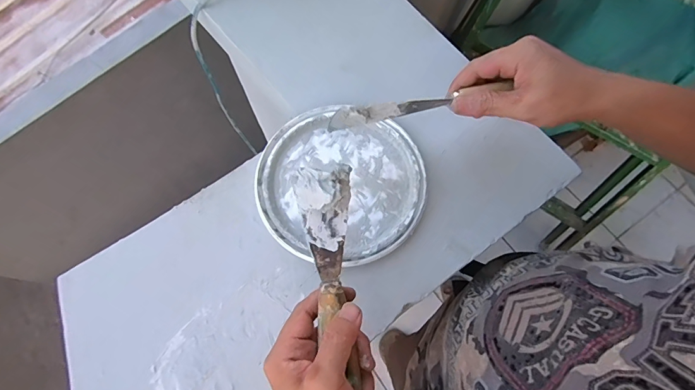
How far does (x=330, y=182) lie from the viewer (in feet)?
0.936

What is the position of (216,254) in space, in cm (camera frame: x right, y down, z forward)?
(-13.4, 6.1, 39.7)

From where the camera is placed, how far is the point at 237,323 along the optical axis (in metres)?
0.373

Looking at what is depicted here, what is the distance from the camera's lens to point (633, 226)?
1.274 m

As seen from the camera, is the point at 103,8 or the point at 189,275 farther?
the point at 103,8

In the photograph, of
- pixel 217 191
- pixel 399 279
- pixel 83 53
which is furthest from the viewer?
pixel 83 53

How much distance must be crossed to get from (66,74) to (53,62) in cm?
13.1

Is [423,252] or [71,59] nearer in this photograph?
[423,252]

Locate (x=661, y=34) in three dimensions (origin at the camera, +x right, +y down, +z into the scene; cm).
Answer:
(83.2, -42.5, 103.0)

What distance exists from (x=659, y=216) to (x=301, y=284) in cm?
135.6

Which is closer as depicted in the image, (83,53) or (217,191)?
(217,191)

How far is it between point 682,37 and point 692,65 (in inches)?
3.37

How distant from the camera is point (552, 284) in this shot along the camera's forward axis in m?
0.310

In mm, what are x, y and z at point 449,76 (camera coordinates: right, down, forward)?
(127, -148, 484)

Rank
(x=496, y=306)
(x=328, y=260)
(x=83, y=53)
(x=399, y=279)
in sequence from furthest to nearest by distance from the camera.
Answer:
(x=83, y=53) > (x=399, y=279) > (x=496, y=306) > (x=328, y=260)

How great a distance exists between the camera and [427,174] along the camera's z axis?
41.2 centimetres

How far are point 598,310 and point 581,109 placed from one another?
15.8 cm

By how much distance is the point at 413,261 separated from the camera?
15.28 inches

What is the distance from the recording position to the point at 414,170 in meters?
0.414

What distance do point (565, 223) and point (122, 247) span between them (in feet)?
3.643

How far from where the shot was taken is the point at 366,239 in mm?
394

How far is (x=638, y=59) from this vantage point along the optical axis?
108.7cm

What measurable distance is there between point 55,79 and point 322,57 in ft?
7.285
